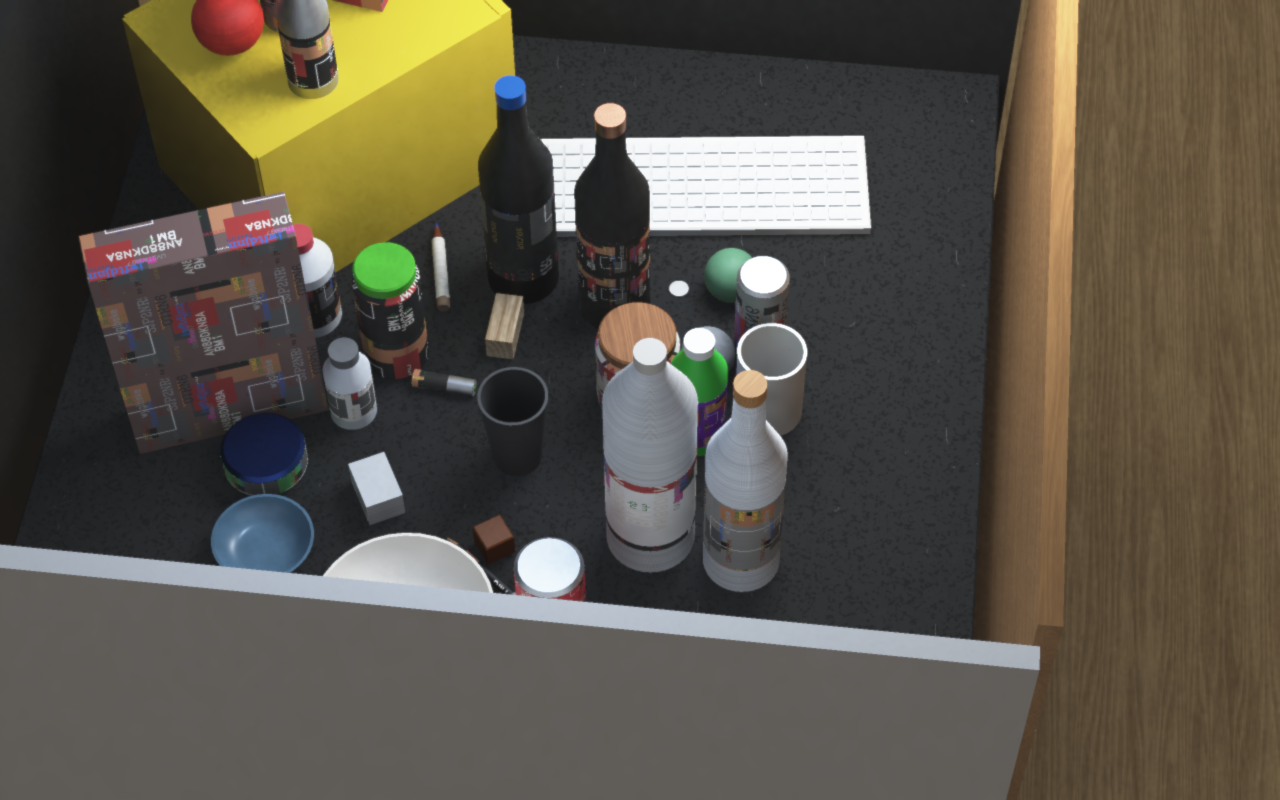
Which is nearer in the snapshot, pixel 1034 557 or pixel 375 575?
pixel 1034 557

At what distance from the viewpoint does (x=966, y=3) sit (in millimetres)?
2779

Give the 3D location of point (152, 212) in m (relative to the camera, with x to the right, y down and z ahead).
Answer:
(-0.531, -0.204, 2.760)

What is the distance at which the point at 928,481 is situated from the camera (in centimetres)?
255.6

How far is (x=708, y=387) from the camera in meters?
2.48

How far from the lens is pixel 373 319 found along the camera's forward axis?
2544mm

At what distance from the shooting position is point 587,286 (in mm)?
2619

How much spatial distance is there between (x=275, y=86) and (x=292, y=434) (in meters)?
0.35

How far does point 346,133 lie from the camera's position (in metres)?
2.56

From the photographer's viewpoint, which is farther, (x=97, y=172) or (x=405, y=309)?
(x=97, y=172)

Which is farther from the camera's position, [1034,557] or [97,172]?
[97,172]

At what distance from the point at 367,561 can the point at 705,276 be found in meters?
0.48

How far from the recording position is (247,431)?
2553 millimetres

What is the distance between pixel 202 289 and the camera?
239.7 cm

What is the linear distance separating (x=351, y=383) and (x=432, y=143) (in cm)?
29.7

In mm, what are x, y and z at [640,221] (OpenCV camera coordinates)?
(1, -178, 2534)

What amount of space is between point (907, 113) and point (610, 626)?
1.11 metres
